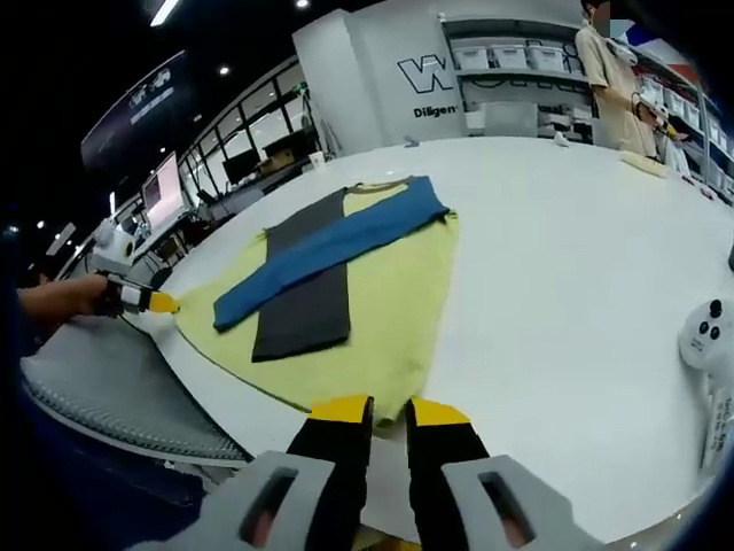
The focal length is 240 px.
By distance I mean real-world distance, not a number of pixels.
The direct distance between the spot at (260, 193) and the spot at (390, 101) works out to 69.7 inches.
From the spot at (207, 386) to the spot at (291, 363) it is 3.8 inches.
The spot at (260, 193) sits 83.0 inches from the camera.
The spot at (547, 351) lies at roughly 4.7 inches from the camera.
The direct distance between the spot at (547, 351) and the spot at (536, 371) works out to 0.7 inches.
